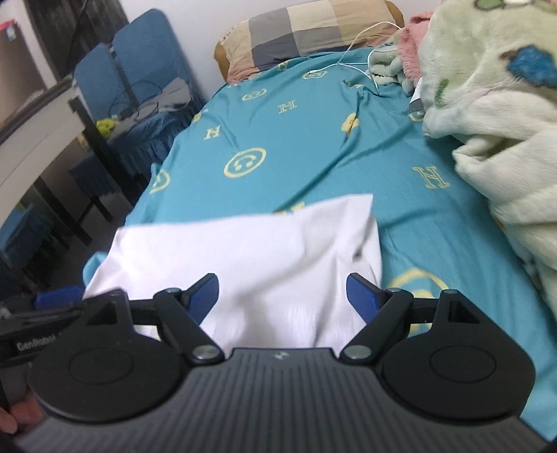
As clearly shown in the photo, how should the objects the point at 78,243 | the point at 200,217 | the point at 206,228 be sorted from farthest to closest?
the point at 78,243
the point at 200,217
the point at 206,228

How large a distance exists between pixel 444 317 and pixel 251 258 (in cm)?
16.9

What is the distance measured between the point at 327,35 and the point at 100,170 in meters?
1.142

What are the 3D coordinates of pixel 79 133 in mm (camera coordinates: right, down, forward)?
(-662, -270, 616)

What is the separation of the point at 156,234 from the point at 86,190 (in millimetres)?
1262

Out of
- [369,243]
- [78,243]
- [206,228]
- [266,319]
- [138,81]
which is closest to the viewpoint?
[266,319]

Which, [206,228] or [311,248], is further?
[206,228]

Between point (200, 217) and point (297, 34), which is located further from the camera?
point (297, 34)

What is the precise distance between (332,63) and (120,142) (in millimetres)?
913

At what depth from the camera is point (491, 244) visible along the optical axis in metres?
0.218

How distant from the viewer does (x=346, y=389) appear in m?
0.044

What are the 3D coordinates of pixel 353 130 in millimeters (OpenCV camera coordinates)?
(114, -140, 394)

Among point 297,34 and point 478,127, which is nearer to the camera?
point 478,127

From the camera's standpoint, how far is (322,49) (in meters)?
0.760

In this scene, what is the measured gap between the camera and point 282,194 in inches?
13.23

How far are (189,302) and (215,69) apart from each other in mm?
1330

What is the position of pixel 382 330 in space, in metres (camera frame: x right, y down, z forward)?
(0.029, 0.033, 0.066)

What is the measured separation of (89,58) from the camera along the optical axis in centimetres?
94.5

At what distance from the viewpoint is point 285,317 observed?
168mm

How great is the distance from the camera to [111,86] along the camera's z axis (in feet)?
3.463

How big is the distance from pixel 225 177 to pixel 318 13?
2.647 feet

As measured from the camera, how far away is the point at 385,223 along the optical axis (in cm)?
25.3

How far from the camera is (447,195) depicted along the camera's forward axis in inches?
11.16
